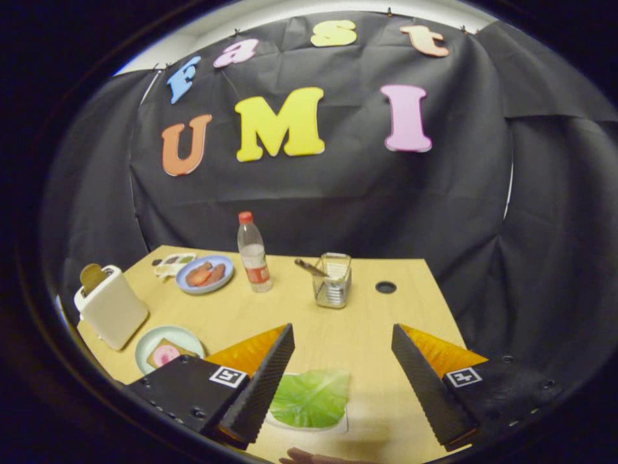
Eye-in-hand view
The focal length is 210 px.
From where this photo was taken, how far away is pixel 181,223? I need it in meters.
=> about 0.883 m
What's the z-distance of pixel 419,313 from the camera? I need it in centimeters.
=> about 37.5 cm
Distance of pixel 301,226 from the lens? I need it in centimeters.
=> about 80.0 cm
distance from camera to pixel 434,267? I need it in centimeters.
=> about 72.8 cm
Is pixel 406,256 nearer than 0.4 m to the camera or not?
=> nope
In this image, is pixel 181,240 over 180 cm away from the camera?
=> nope
